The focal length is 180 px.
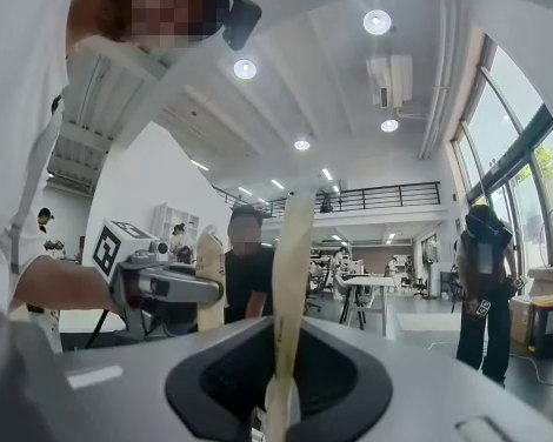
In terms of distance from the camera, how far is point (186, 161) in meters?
4.000

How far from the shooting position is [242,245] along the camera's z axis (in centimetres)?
94.8

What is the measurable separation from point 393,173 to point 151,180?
705.6 cm

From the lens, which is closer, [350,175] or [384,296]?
[384,296]

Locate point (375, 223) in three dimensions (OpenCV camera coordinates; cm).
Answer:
(334.0, 7.5, 547.4)

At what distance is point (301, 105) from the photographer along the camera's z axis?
192.82 inches

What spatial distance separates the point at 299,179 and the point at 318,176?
2.802 feet

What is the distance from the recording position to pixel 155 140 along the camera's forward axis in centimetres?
328.4

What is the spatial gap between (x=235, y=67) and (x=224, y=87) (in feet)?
4.983

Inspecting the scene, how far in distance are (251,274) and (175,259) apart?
243.9cm

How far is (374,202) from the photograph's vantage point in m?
5.552

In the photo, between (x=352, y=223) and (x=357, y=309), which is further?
(x=352, y=223)

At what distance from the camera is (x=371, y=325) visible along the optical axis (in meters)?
2.306

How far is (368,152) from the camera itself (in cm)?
593.0

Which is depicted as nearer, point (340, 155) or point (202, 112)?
point (202, 112)

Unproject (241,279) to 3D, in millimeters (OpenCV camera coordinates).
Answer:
(-200, 331, 974)

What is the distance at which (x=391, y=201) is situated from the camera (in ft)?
17.296

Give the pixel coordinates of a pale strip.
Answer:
[288, 276]
